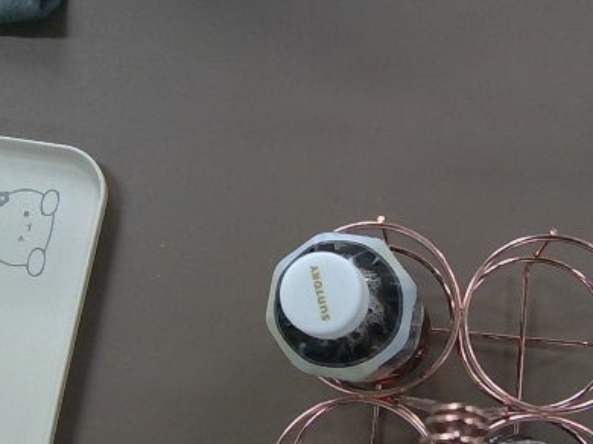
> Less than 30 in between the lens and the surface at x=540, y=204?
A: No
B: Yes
B
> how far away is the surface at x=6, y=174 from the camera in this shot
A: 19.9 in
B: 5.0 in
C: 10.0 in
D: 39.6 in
A
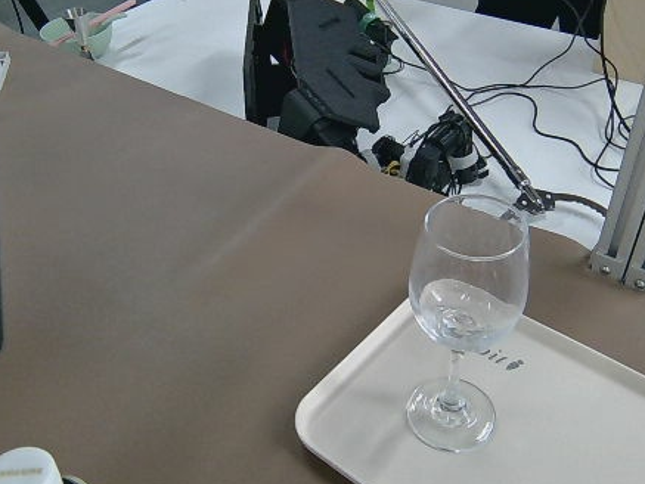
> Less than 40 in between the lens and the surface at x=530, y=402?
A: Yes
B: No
A
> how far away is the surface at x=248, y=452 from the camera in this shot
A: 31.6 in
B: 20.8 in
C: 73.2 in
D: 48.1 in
B
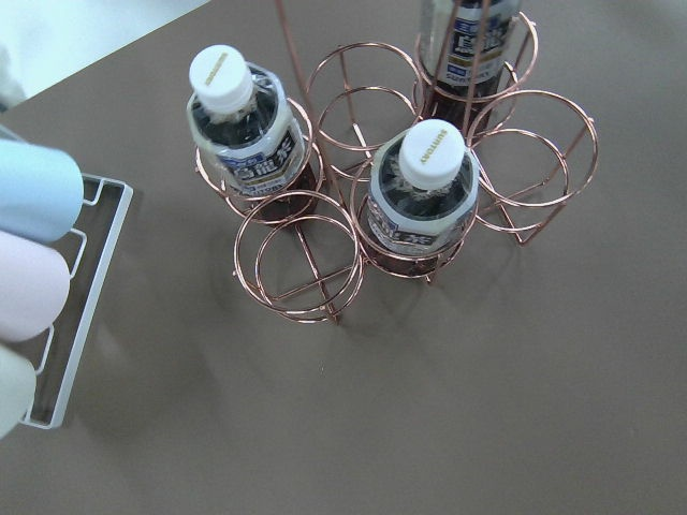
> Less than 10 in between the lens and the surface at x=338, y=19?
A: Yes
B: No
B
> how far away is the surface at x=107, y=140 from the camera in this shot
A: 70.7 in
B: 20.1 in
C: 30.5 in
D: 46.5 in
B
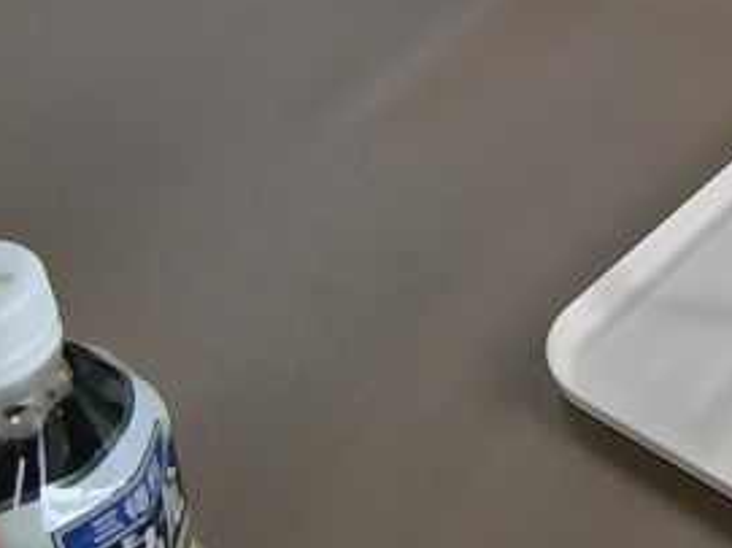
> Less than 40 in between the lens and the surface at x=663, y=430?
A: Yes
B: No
A
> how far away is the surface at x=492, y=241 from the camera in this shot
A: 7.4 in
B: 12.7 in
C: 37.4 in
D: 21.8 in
D
